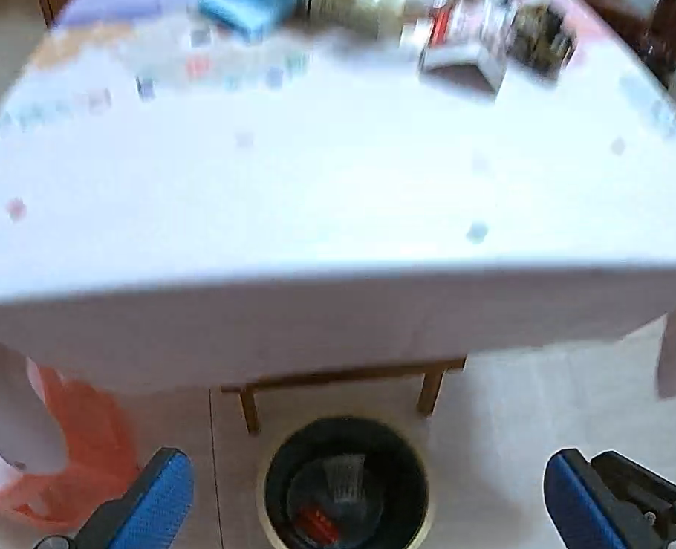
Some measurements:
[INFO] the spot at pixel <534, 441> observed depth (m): 0.832
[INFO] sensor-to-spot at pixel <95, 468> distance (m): 0.604
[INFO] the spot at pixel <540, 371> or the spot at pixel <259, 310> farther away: spot at pixel <540, 371>
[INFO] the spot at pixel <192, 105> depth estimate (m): 0.293
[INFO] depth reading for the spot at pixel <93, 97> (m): 0.297
